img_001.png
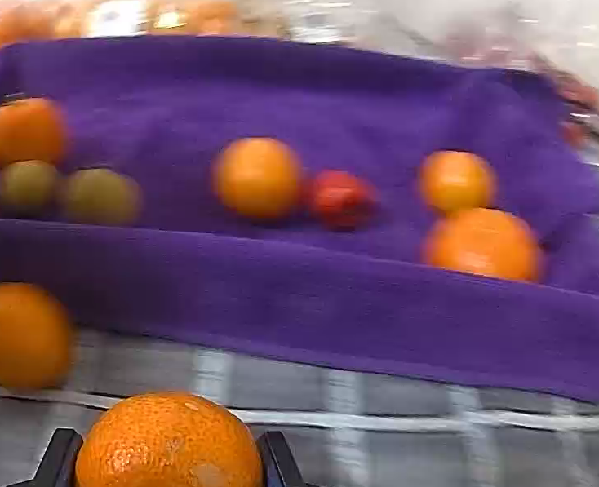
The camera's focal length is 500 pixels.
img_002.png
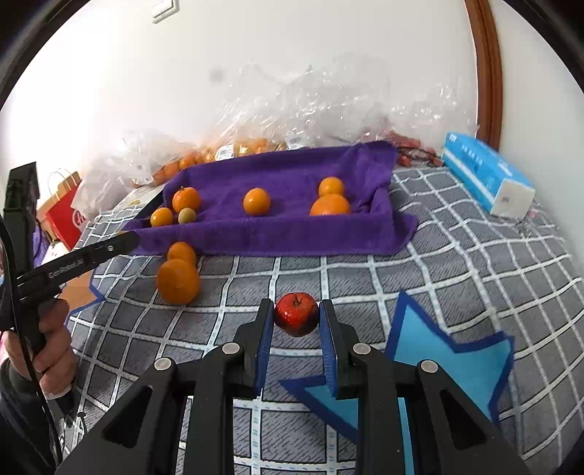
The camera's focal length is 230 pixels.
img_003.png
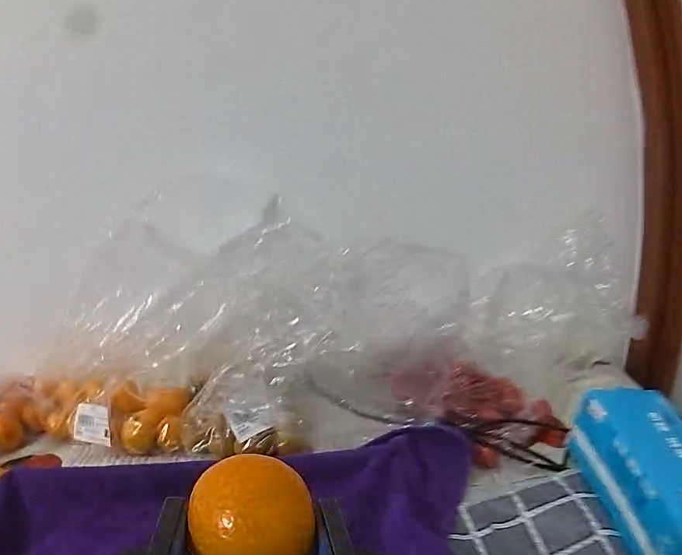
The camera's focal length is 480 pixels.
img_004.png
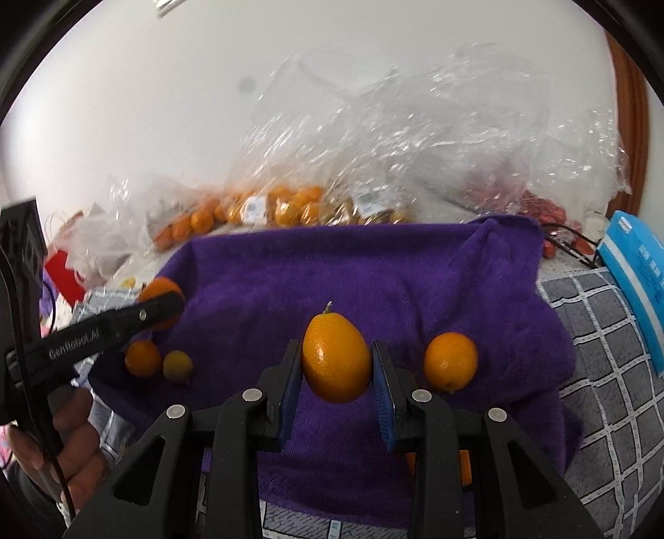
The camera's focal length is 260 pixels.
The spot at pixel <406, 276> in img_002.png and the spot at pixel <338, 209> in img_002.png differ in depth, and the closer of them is the spot at pixel <406, 276> in img_002.png.
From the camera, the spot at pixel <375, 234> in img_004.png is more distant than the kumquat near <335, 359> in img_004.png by 121 millimeters.
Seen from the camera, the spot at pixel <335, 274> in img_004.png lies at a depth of 228 millimeters.
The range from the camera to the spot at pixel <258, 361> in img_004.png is 170 millimeters.
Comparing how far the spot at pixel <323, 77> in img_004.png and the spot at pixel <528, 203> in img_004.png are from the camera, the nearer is the spot at pixel <528, 203> in img_004.png.
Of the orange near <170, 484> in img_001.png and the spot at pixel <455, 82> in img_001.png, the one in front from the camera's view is the orange near <170, 484> in img_001.png.
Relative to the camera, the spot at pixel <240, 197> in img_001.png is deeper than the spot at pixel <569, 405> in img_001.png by 36 millimeters.
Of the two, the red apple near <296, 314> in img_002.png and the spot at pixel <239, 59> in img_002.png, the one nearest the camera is the red apple near <296, 314> in img_002.png.
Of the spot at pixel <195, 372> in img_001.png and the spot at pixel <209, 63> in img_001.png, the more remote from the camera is the spot at pixel <209, 63> in img_001.png.
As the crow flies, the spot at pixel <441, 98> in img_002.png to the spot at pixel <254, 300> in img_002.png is 497 millimeters.
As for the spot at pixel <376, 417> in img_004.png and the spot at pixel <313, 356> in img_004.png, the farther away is the spot at pixel <376, 417> in img_004.png.
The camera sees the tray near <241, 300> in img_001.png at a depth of 150 millimeters.
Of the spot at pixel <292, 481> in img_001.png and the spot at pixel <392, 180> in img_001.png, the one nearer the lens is the spot at pixel <292, 481> in img_001.png.
